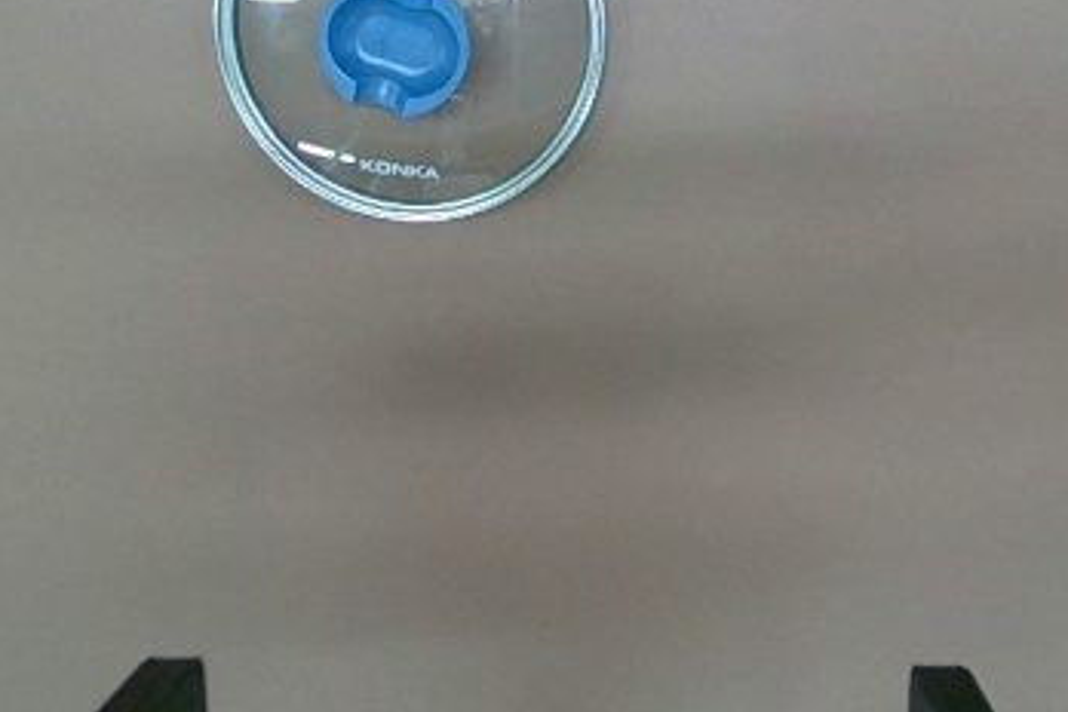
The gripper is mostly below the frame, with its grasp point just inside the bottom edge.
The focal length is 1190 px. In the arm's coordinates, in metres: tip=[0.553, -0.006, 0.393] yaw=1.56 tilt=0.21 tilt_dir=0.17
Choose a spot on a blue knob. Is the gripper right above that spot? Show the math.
Blue knob: pixel (394, 38)
Where the gripper would land: (581, 119)
Offset right in the image ≈ -0.077 m
Offset up in the image ≈ 0.043 m
Image right, in the arm's axes = (cos(yaw), sin(yaw)) = (cos(1.56), sin(1.56)) = (0.011, 1.000)
Image up, in the arm's axes = (-sin(yaw), cos(yaw)) = (-1.000, 0.011)
Move = offset right * image right + offset up * image up = -0.077 * (0.011, 1.000) + 0.043 * (-1.000, 0.011) = (-0.044, -0.077) m
New position = tip + move = (0.553, -0.006) + (-0.044, -0.077) = (0.509, -0.083) m
Length of the move = sqrt((-0.044)^2 + (-0.077)^2) = 0.089 m
Lined up (within 0.02 m)? 0.089 >= 0.02, so no
